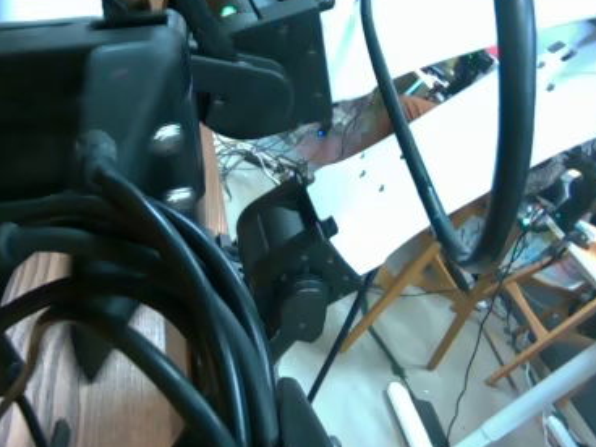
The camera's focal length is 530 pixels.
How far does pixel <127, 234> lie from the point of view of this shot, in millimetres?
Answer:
99 mm from the camera.
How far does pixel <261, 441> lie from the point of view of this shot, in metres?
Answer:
I'd estimate 0.073 m.
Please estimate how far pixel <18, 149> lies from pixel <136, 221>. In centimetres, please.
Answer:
Close to 7.4 cm.
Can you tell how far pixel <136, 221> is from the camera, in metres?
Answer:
Its depth is about 0.096 m.
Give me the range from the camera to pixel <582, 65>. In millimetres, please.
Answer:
That's 295 mm.
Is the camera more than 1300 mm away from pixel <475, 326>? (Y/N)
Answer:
Y
